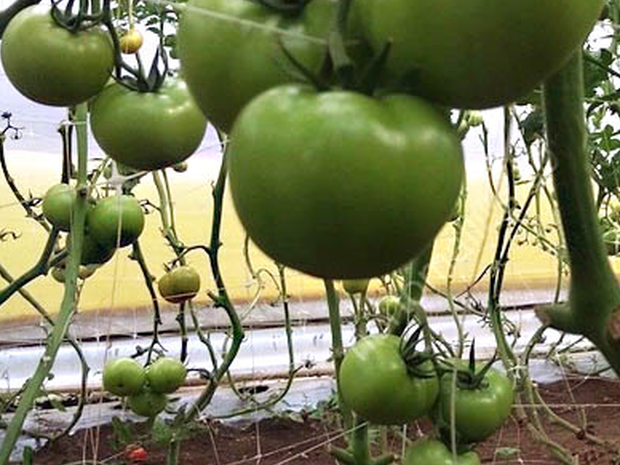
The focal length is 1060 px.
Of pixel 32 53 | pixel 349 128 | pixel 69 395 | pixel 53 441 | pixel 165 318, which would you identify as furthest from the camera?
pixel 165 318

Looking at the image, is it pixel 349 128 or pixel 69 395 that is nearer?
pixel 349 128

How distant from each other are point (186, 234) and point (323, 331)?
69cm

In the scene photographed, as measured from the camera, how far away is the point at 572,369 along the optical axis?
3.60 metres

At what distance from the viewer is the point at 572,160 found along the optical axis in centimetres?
40

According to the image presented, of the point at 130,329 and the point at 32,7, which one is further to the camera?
the point at 130,329

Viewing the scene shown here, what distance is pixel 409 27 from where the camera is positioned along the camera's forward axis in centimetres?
33

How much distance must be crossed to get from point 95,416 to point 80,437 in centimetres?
13

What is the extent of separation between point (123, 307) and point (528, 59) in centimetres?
345

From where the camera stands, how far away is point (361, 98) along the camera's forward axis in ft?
1.11

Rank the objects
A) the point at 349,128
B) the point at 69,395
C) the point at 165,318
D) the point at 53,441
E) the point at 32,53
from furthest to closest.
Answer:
the point at 165,318, the point at 69,395, the point at 53,441, the point at 32,53, the point at 349,128

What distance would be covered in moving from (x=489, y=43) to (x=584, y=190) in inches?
4.3

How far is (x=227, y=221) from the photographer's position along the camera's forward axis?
3.62m

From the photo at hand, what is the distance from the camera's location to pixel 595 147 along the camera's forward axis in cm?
228

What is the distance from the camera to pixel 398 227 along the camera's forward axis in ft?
1.14

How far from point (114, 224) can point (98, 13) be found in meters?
0.67

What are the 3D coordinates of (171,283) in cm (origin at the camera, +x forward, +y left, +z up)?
(184, 23, -9)

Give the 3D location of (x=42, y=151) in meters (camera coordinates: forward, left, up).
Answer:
(3.37, 0.82, 0.25)

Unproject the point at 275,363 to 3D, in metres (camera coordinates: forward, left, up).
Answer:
(3.93, 0.12, -0.48)

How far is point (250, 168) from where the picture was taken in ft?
1.13

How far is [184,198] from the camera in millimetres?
3927

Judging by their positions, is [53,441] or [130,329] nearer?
[53,441]

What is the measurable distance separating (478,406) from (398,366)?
0.39 ft
